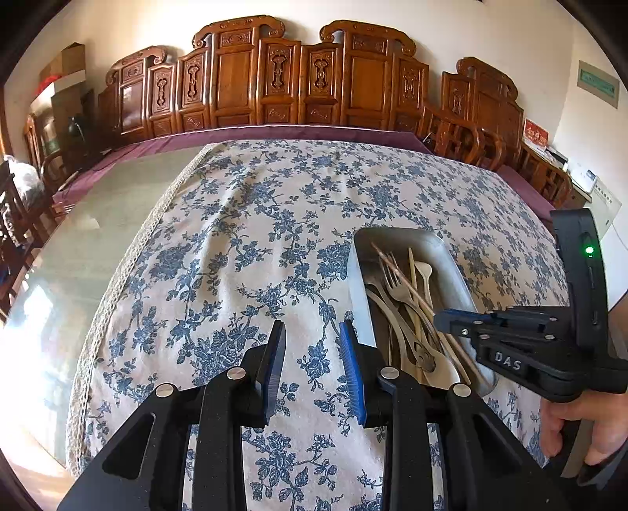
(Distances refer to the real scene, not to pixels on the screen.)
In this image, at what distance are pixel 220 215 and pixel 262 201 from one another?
0.079 metres

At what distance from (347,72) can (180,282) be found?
1.280 meters

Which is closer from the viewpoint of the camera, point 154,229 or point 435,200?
point 154,229

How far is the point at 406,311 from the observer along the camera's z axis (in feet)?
0.815

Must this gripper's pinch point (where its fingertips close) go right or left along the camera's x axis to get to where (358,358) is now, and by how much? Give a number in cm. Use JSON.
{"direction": "right", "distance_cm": 1.9}

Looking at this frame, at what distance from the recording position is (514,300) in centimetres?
28.3

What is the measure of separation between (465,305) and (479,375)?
7.9 centimetres

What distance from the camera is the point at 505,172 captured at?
0.969 m

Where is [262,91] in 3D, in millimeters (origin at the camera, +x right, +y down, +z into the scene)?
(-266, -920, 1002)

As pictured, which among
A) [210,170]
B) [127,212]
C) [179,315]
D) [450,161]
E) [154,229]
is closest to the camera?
[179,315]

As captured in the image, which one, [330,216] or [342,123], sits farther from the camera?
[342,123]

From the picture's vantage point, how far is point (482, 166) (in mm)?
778

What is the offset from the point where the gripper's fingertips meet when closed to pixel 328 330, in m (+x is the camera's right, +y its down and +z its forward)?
(0.016, 0.031, 0.115)

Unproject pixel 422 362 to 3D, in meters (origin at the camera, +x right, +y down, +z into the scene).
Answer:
(0.106, 0.093, 0.206)

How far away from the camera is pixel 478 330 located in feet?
0.480

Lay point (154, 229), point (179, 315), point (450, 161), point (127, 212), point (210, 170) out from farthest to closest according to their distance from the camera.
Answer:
point (450, 161)
point (210, 170)
point (127, 212)
point (154, 229)
point (179, 315)

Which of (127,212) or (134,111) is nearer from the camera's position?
(127,212)

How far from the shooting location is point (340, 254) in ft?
1.057

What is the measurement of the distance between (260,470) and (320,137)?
109.4 cm

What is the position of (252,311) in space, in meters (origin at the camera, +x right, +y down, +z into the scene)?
(-0.066, 0.048, 0.255)

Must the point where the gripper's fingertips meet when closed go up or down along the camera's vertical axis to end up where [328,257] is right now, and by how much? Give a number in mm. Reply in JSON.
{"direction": "up", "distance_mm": 48}

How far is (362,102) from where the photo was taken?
41.09 inches

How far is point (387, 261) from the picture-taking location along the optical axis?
10.82 inches

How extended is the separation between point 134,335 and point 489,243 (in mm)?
578

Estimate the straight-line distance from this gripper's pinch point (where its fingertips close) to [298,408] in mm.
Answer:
110

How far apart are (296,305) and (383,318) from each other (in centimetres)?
9.6

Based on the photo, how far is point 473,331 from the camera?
0.499ft
